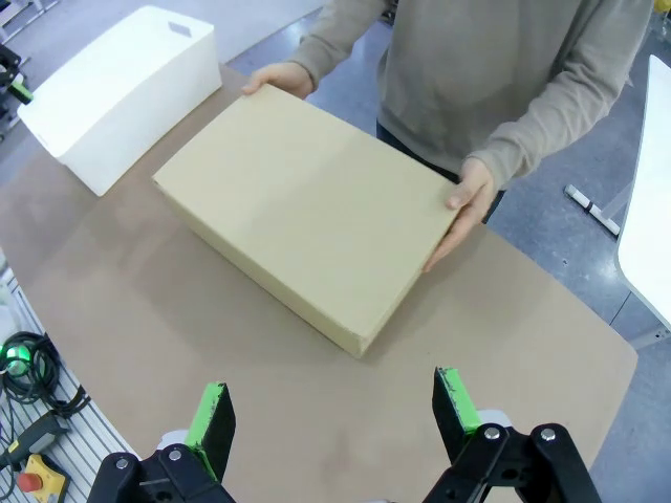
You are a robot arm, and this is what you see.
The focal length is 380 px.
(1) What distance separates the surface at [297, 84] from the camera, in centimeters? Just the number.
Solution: 53.9
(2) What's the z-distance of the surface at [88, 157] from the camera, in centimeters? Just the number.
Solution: 50.8
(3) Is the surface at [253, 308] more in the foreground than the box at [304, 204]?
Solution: No.
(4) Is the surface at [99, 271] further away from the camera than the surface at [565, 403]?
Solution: Yes.
